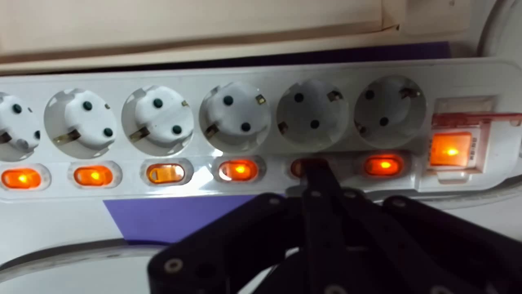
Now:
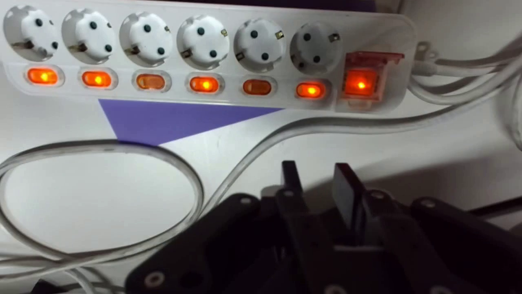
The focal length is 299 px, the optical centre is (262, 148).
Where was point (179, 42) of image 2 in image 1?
[202, 117]
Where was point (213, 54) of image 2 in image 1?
[246, 128]
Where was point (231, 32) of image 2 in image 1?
[272, 100]
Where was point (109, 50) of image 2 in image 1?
[109, 134]
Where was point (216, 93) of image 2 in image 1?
[255, 180]
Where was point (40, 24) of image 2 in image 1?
[18, 111]
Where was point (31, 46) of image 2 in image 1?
[7, 139]
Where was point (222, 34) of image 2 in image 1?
[258, 102]
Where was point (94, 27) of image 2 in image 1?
[88, 108]
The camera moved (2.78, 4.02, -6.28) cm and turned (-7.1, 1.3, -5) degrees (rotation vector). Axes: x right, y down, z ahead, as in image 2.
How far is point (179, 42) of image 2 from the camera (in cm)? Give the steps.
Match in image 1: (202, 117)
Lens distortion: small
Without the rotation = (202, 117) rotated by (7.1, -1.3, 5) degrees = (198, 73)
Shift in y = 73 − 42 = 31 px
Pixels from centre = 73 − 148 = -75 px
Depth = (focal length × move down − pixels from centre × move ahead) / shift = (299 × 4.02 − (-75) × (-6.28)) / 31 = (1201.98 − 471) / 31 = 730.98 / 31 = 23.6 cm
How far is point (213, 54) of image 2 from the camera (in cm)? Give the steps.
Match in image 1: (246, 128)
Lens distortion: small
Without the rotation = (246, 128) rotated by (7.1, -1.3, 5) degrees = (242, 89)
Shift in y = 89 − 54 = 35 px
Pixels from centre = 89 − 148 = -59 px
Depth = (focal length × move down − pixels from centre × move ahead) / shift = (299 × 4.02 − (-59) × (-6.28)) / 35 = (1201.98 − 370.52) / 35 = 831.46 / 35 = 23.8 cm
